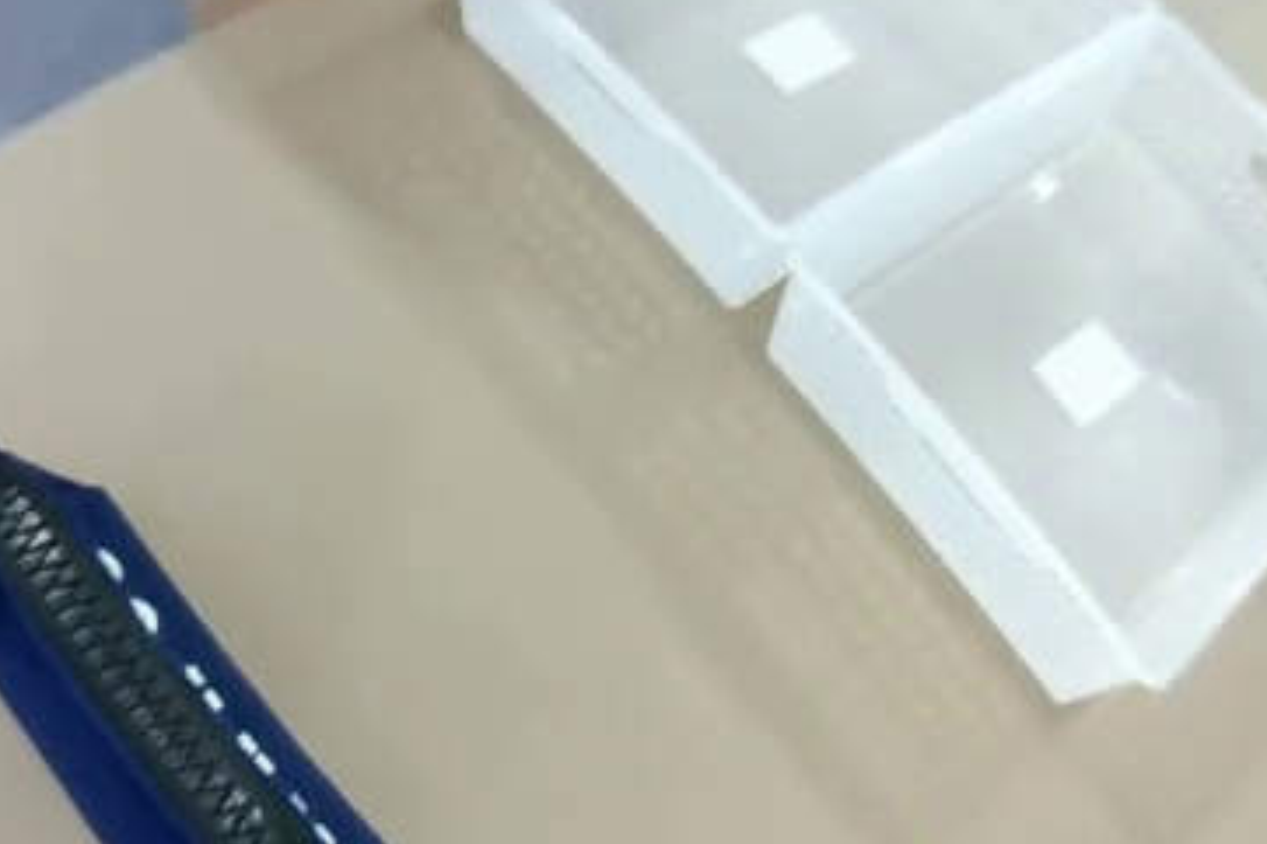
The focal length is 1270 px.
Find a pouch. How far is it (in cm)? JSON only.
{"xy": [180, 744], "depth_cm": 36.2}
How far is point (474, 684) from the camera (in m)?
0.47
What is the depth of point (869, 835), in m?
0.46
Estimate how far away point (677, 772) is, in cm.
46.2
